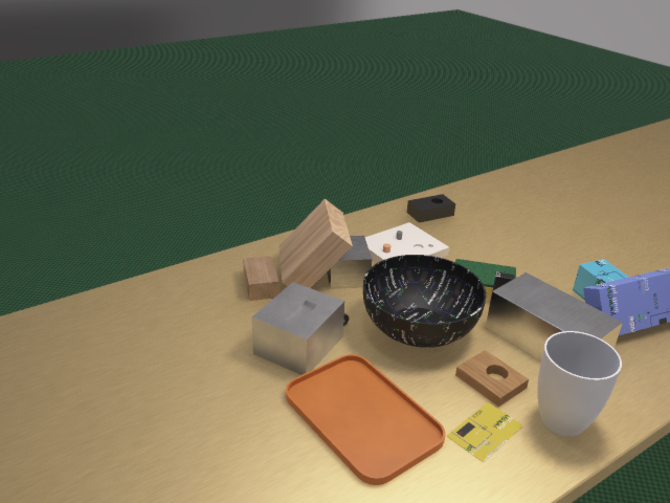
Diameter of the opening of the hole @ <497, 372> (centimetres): 3
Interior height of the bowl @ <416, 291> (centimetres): 7
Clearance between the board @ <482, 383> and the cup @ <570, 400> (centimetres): 3
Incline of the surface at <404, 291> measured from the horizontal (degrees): 46
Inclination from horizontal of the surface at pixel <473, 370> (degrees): 1
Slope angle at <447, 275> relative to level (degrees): 78
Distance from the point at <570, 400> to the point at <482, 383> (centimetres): 13
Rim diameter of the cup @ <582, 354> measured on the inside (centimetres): 8
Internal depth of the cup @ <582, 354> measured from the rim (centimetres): 10
